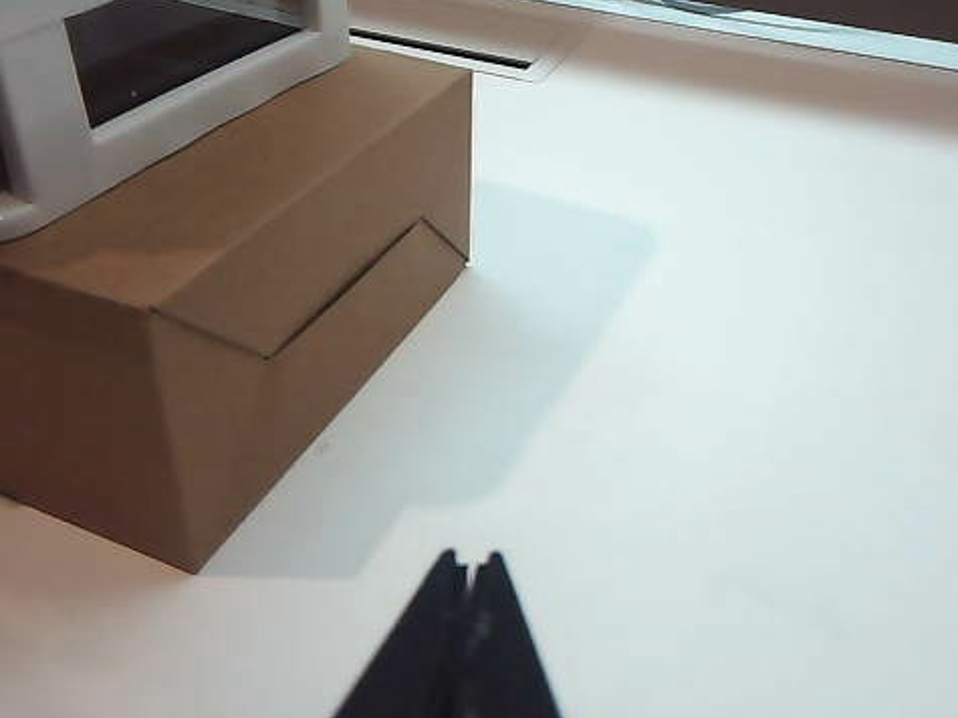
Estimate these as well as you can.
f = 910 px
the box seen at (126, 368) ahead of fingertips along the gripper's axis: 4 in.
sideways alignment to the box seen at (126, 368): 4 in to the left.
